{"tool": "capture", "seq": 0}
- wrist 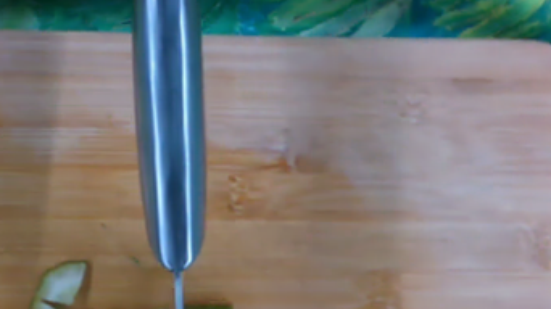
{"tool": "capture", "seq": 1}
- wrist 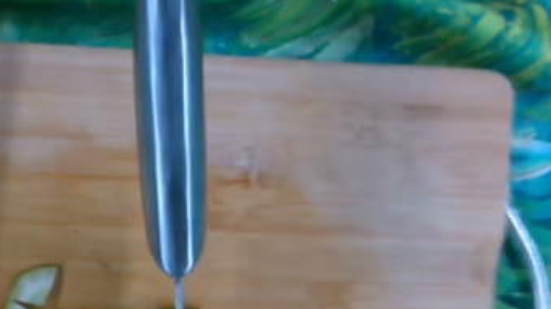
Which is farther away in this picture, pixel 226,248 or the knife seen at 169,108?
Farther: pixel 226,248
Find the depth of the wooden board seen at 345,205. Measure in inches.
Around 13.2 in.
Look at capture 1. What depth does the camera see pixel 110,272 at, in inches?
Pixel 110,272 sits about 12.4 in away.
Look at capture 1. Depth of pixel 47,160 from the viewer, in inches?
About 12.3 in from the camera.
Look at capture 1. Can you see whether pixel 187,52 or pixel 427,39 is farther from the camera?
It would be pixel 427,39.
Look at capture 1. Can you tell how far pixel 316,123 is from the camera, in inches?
I'd say 13.1 in.
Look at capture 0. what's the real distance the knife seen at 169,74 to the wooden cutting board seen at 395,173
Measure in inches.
They're about 7.0 in apart.
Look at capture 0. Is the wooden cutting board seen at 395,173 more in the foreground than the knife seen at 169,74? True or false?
false
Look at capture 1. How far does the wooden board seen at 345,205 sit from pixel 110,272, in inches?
Just about 4.4 in.
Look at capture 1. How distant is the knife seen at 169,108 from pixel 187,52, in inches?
Looks like 0.5 in.
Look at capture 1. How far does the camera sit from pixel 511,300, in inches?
14.3 in.
